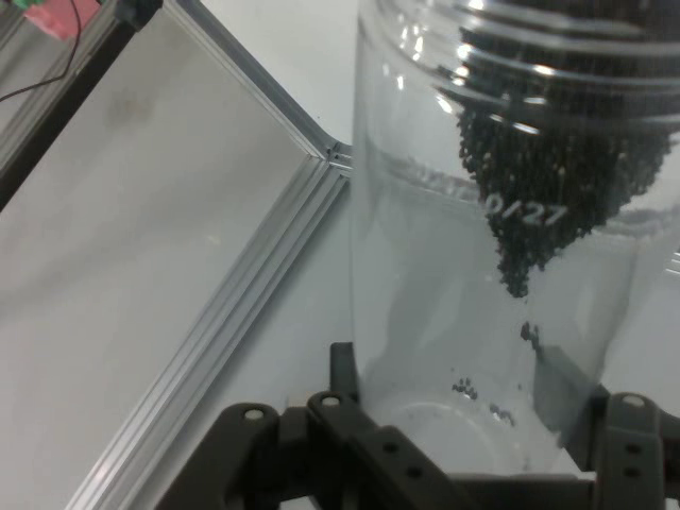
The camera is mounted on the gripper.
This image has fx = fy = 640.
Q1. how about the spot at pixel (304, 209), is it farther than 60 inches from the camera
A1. no

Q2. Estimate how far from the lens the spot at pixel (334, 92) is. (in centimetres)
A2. 67.8 centimetres

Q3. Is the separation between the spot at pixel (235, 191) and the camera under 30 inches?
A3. no

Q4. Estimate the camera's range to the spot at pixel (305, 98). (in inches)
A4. 29.2 inches

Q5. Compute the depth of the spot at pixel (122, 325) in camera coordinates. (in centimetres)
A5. 126.5 centimetres

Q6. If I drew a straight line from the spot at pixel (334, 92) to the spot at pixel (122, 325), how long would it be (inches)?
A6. 30.9 inches

